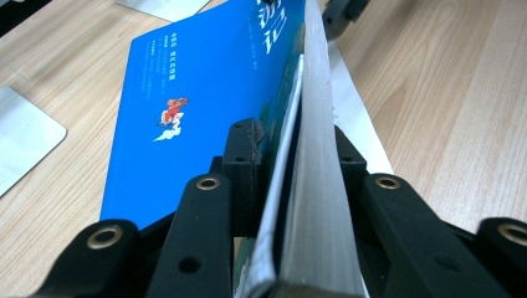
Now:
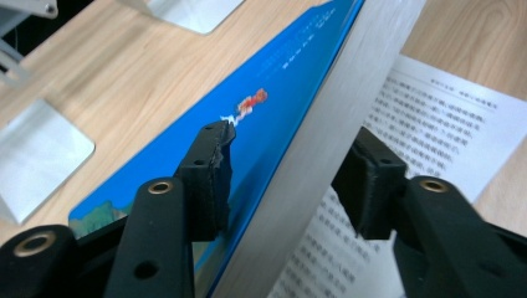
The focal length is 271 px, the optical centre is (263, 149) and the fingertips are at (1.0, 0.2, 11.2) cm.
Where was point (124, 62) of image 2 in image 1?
[98, 50]
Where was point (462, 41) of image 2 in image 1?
[420, 29]
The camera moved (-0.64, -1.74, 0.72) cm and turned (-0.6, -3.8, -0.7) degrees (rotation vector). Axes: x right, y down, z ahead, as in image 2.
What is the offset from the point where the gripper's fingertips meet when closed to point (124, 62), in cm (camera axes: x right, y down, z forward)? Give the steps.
Same point in image 1: (98, 50)
Lens distortion: small
With the camera's turn undone = (98, 50) rotated by (0.6, 3.8, 0.7) degrees = (122, 49)
Shift in y = 49 − 62 = -13 px
Pixels from centre = 49 − 149 = -100 px
Depth = (focal length × move down − pixels from centre × move ahead) / shift = (271 × (-1.74) − (-100) × 0.72) / (-13) = (-471.54 − (-72)) / (-13) = -399.54 / (-13) = 30.7 cm
Right of the camera ≈ -15.8 cm
Down from the camera ≈ -10.0 cm
From the fingertips = (right, down, depth) − fingertips = (-15.8, -10.0, 30.7) − (1.0, 0.2, 11.2) = (-16.8, -10.2, 19.5) cm
Would the fingertips close on that exact spot? no
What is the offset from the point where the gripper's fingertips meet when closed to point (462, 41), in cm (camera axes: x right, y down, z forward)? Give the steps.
Same point in image 1: (420, 29)
Lens distortion: small
With the camera's turn undone = (420, 29) rotated by (0.6, 3.8, 0.7) degrees = (447, 23)
Shift in y = 23 − 41 = -18 px
Pixels from centre = 23 − 149 = -126 px
Depth = (focal length × move down − pixels from centre × move ahead) / shift = (271 × (-1.74) − (-126) × 0.72) / (-18) = (-471.54 − (-90.72)) / (-18) = -380.82 / (-18) = 21.2 cm
Right of the camera ≈ 15.8 cm
Down from the camera ≈ -8.5 cm
From the fingertips = (right, down, depth) − fingertips = (15.8, -8.5, 21.2) − (1.0, 0.2, 11.2) = (14.8, -8.7, 10.0) cm
Would the fingertips close on that exact spot? no
